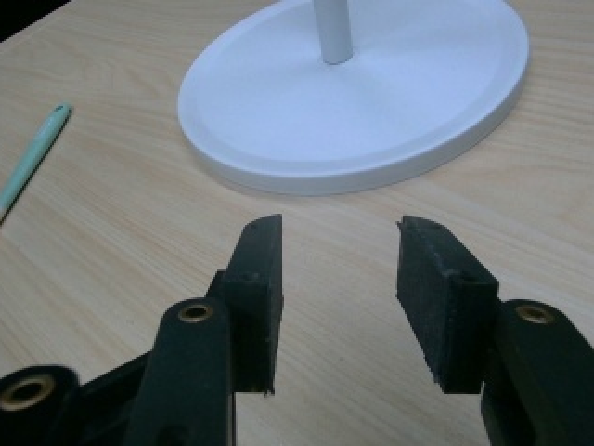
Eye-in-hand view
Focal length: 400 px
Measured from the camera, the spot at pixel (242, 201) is 20.4 cm away.
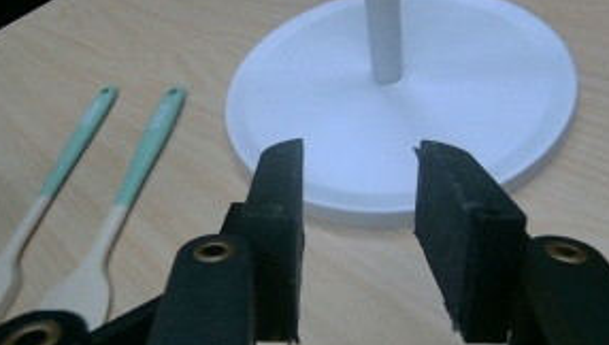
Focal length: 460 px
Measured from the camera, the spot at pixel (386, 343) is 19.1 cm away.
